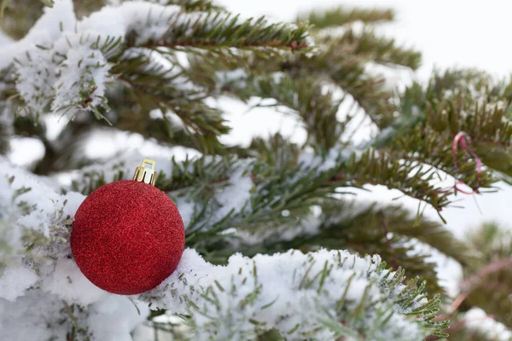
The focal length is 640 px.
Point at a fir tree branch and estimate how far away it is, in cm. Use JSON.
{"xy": [303, 278], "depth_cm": 30.8}
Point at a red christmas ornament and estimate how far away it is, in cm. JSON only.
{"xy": [127, 234], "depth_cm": 34.1}
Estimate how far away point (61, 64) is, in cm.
39.9
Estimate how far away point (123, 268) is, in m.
0.340
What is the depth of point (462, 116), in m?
0.464
